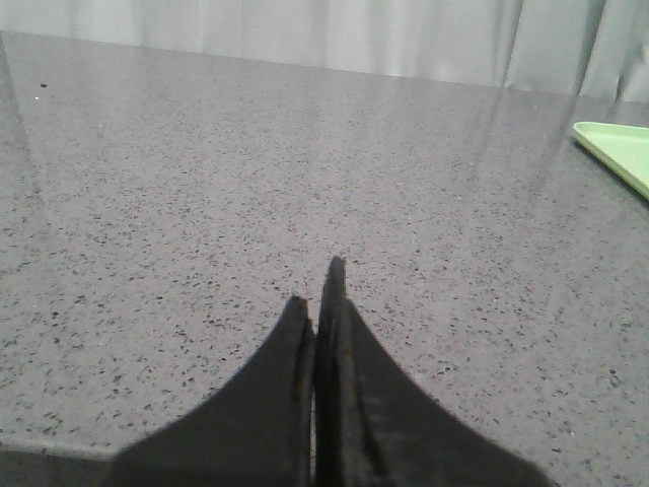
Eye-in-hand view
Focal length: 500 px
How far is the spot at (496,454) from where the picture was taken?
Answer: Approximately 2.5 inches
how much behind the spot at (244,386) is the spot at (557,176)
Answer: Approximately 13.6 inches
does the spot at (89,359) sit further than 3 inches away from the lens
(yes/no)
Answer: Yes
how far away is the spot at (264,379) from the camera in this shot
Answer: Approximately 3.2 inches
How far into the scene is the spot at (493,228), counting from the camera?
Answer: Approximately 12.9 inches
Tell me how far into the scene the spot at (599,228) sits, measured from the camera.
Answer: Approximately 13.5 inches
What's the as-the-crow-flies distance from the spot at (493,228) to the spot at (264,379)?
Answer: Approximately 10.8 inches
